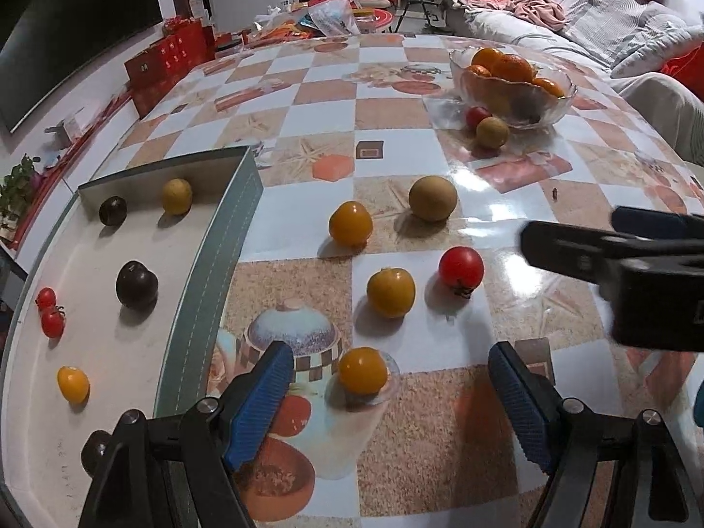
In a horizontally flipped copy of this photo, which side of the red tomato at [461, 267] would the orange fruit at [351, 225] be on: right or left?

right

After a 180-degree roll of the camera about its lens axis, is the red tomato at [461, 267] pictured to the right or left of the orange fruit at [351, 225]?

left

